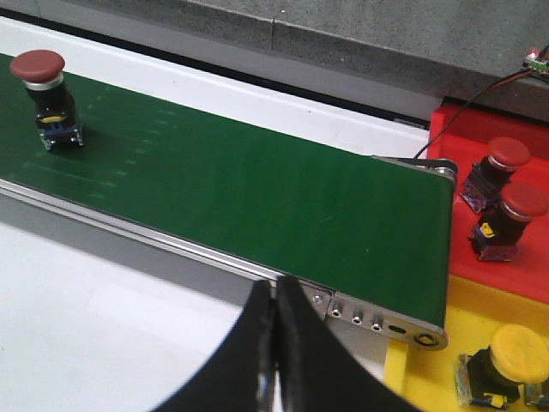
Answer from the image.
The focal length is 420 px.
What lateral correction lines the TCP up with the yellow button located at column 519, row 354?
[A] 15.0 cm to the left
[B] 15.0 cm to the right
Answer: [B]
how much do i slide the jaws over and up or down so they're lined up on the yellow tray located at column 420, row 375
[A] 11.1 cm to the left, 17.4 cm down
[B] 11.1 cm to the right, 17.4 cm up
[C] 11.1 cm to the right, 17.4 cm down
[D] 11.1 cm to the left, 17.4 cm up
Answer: [C]
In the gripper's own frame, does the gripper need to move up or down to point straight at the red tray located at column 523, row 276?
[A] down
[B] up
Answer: [A]
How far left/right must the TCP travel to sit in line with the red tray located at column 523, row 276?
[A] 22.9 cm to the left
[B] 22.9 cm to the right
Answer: [B]
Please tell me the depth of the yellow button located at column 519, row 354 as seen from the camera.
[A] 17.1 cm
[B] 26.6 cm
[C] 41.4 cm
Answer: [B]
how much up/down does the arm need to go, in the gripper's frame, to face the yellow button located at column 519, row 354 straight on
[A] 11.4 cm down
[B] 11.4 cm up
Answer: [A]
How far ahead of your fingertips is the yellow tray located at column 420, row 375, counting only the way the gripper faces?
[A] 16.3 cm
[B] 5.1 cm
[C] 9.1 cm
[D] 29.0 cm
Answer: [A]
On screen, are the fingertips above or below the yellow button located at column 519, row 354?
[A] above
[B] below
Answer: [A]
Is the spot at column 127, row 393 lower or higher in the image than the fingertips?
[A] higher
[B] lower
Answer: [B]
